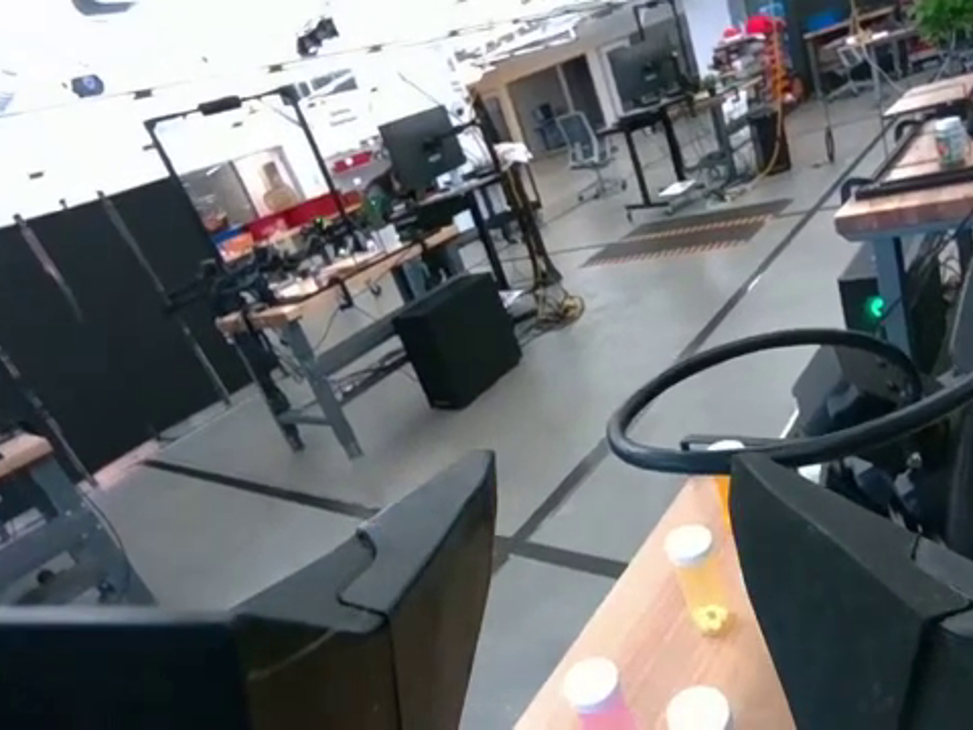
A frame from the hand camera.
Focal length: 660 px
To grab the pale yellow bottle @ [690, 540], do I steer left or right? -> The pale yellow bottle @ [690, 540]? right.
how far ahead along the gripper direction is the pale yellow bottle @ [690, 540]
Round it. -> The pale yellow bottle @ [690, 540]: 0.22 m.
